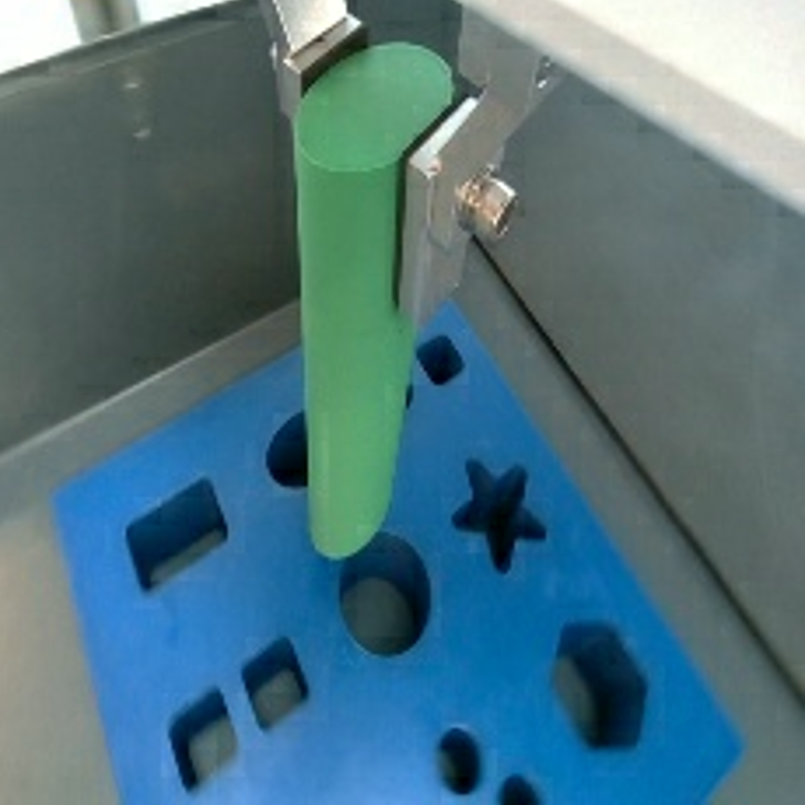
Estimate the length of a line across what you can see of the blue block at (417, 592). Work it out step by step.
Actual size ≈ 23.9 cm
Opposite edges: (93, 674), (610, 545)
Size in pixels = √((610 − 93)² + (674 − 545)²) = 533 px
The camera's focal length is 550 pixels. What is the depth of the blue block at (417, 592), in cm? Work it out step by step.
Distance = focal length × actual size ÷ size in pixels = 550 × 23.9 ÷ 533 = 24.7 cm
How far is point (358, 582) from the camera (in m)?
0.29
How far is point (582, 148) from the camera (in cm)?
36.5
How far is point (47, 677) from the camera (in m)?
0.27
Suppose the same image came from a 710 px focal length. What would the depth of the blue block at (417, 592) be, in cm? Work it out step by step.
Distance = focal length × actual size ÷ size in pixels = 710 × 23.9 ÷ 533 = 31.8 cm
